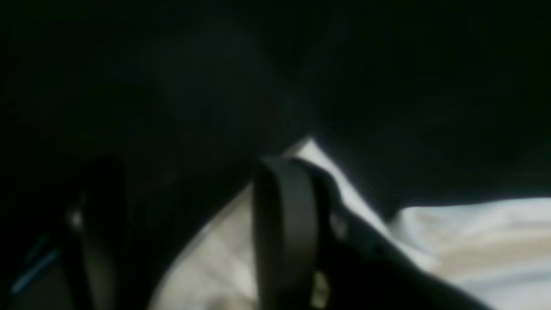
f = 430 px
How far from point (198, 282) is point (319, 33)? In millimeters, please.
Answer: ~98 millimeters.
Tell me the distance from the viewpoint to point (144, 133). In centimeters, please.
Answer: ~13.9 centimeters.
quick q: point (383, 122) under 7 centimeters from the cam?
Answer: No.
